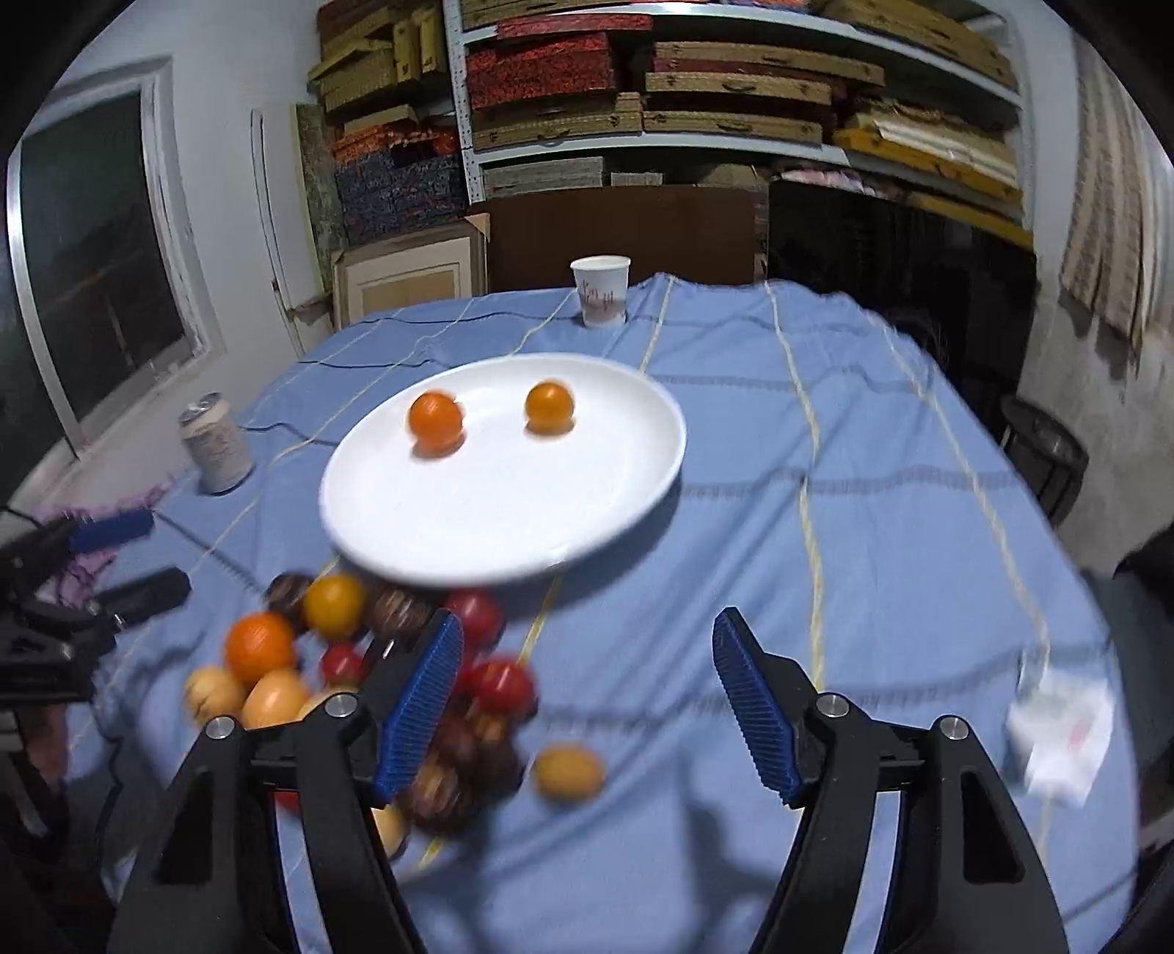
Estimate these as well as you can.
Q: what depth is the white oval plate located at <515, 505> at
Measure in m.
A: 0.290 m
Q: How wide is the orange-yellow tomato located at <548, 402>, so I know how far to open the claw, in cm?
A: 3.6 cm
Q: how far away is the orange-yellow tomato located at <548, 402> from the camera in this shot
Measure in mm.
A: 328 mm
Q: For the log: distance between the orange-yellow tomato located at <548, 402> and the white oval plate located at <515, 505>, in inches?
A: 3.4 in
